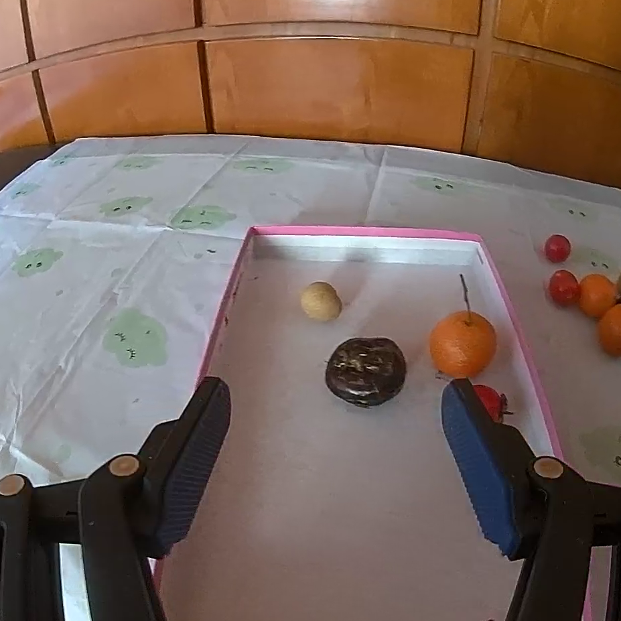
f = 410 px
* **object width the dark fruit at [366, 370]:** 5 cm.
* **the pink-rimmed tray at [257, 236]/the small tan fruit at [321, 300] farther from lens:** The pink-rimmed tray.
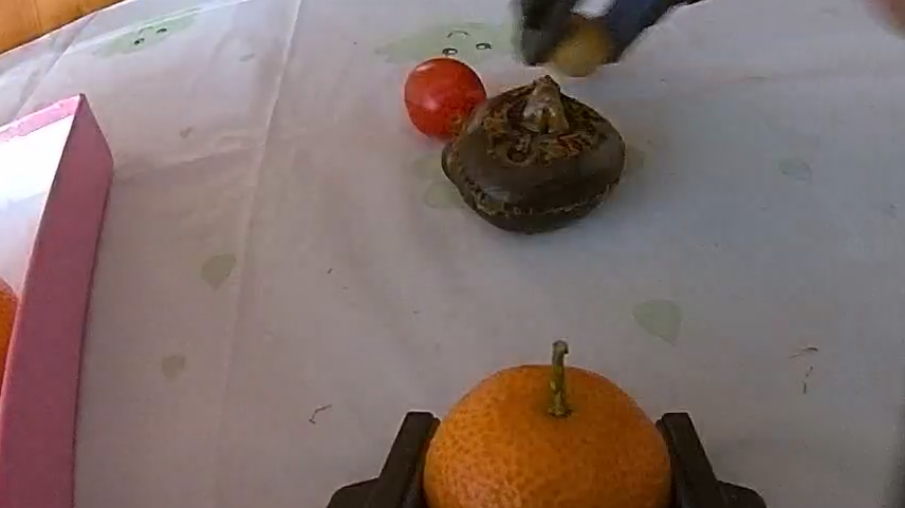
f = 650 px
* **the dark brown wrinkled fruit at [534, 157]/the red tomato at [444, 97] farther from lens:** The red tomato.
